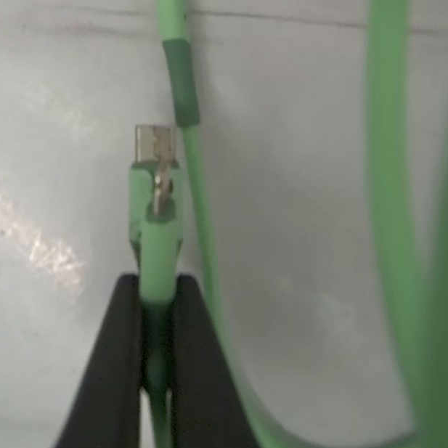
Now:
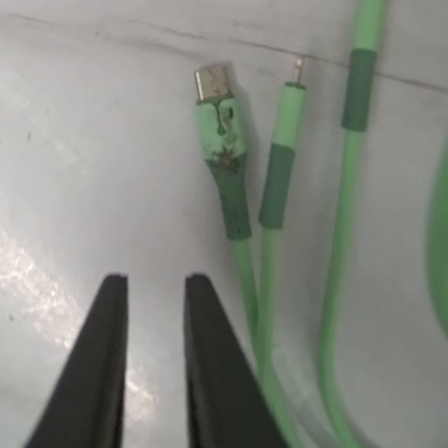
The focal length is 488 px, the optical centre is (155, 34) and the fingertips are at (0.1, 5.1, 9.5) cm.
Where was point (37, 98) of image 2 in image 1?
out of view
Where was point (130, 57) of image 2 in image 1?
[63, 47]
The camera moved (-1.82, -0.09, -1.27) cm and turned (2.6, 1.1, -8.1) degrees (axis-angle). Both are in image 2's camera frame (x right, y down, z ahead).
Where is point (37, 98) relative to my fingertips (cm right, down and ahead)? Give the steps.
Same point in image 1: out of view, so can't triangulate
Depth ~ 13.0 cm
Right of the camera = (x - centre x) * depth / focal length = (37 - 155) * 13.0 / 488 = -3.1 cm
Down from the camera = (y - centre y) * depth / focal length = (98 - 34) * 13.0 / 488 = 1.7 cm
Offset = (right, down, depth) - fingertips = (-3.1, 1.7, 13.0) - (0.1, 5.1, 9.5) = (-3.2, -3.4, 3.5) cm
Between the fingers? no
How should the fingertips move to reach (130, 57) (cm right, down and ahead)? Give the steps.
Same point in image 1: (63, 47)
Lens distortion: small
Without the rotation = (63, 47) rotated by (-2.6, -1.1, 8.1) degrees = (51, 55)
Parallax in x = 51 - 130 = -79 px
Pixels from centre = 51 - 155 = -104 px
Depth = (focal length * move right - pixels from centre * move ahead) / parallax = (488 * (-1.82) - (-104) * (-1.27)) / (-79) = (-888.16 - 132.08) / (-79) = -1020.24 / (-79) = 12.9 cm
Right of the camera = (x - centre x) * depth / focal length = (130 - 155) * 12.9 / 488 = -0.7 cm
Down from the camera = (y - centre y) * depth / focal length = (57 - 34) * 12.9 / 488 = 0.6 cm
Offset = (right, down, depth) - fingertips = (-0.7, 0.6, 12.9) - (0.1, 5.1, 9.5) = (-0.8, -4.5, 3.4) cm
Between the fingers? no
